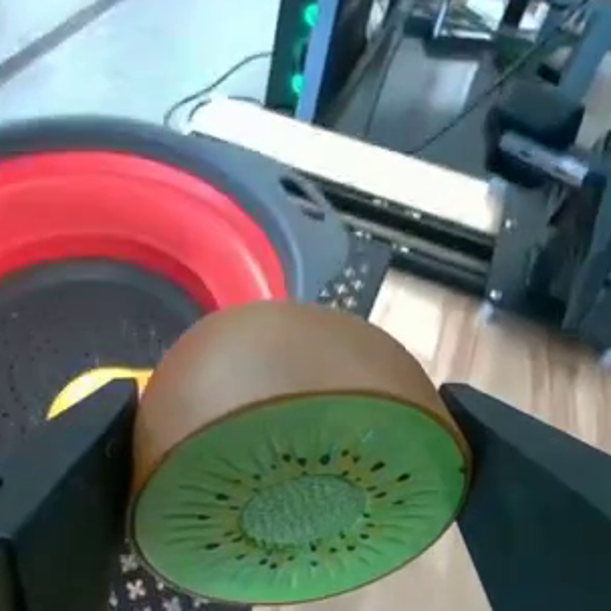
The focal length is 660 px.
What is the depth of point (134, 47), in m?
2.542
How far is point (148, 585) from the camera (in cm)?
25.7
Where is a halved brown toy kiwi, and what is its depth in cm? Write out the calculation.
Position in the image: (301, 454)
Edge pixels: (135, 446), (469, 463)
Span in pixels = sqrt((469 - 135)^2 + (463 - 446)^2) = 334 px
Physical span ≈ 4.6 cm
Depth = focal length * physical span / span in pixels = 660 * 4.6 / 334 = 9.1 cm
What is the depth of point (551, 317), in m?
0.577
